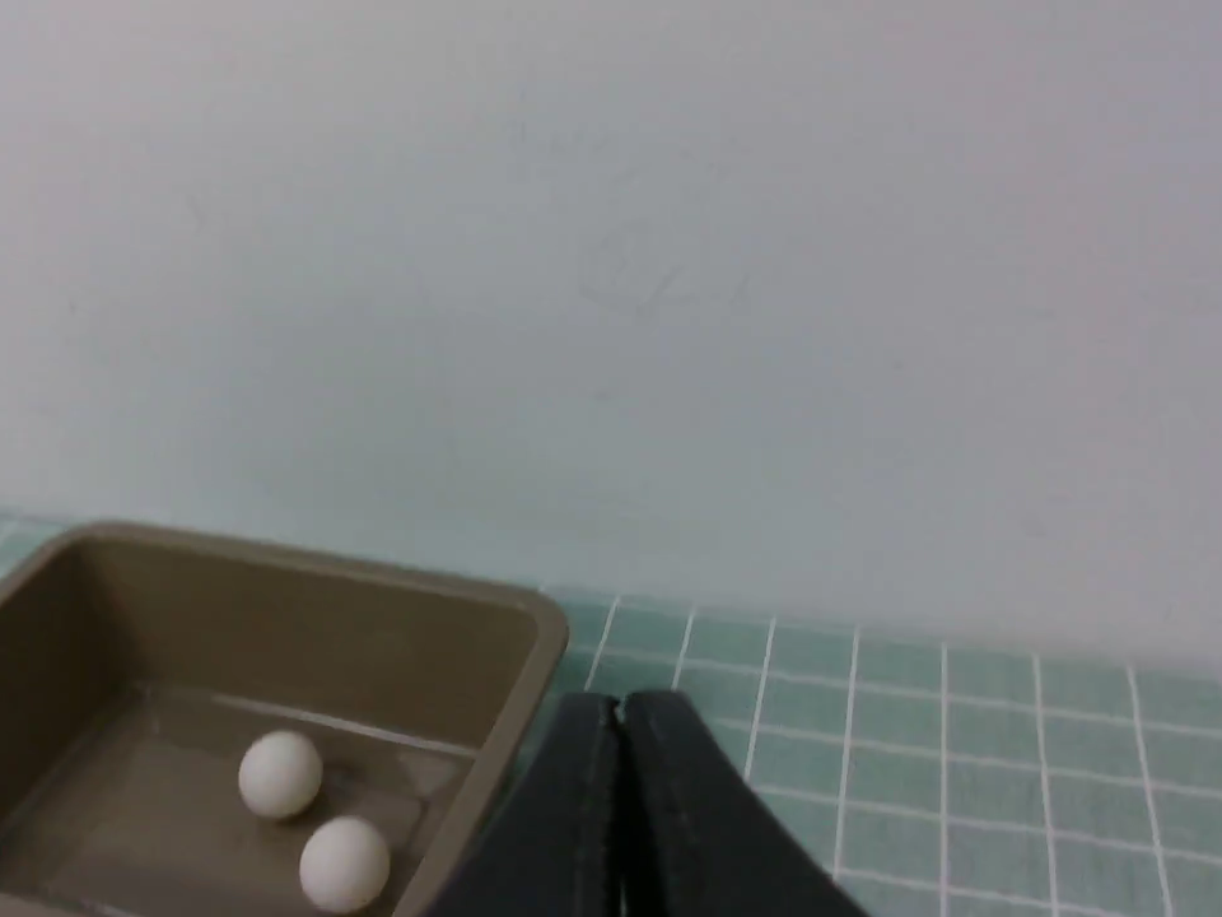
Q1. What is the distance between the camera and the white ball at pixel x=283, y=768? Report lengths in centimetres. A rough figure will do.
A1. 58 cm

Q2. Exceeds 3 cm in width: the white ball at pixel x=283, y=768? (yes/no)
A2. Yes

